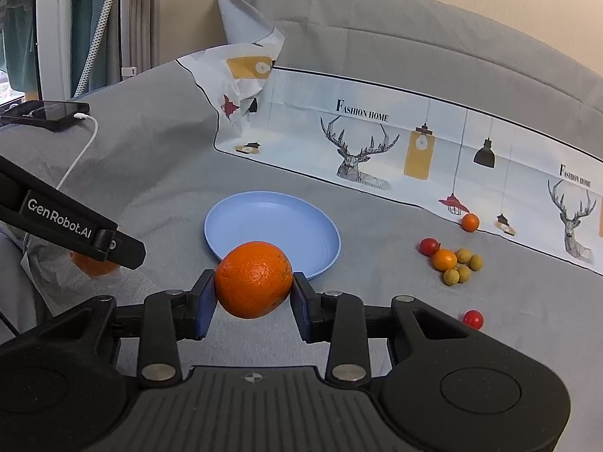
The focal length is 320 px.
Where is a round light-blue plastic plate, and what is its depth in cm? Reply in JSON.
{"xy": [285, 221], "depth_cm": 51.2}
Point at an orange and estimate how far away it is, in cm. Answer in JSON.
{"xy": [254, 277], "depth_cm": 12.5}
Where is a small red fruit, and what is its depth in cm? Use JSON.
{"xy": [429, 246], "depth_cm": 46.7}
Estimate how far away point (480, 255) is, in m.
0.47
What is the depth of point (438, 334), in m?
0.07
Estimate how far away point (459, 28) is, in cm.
55.8
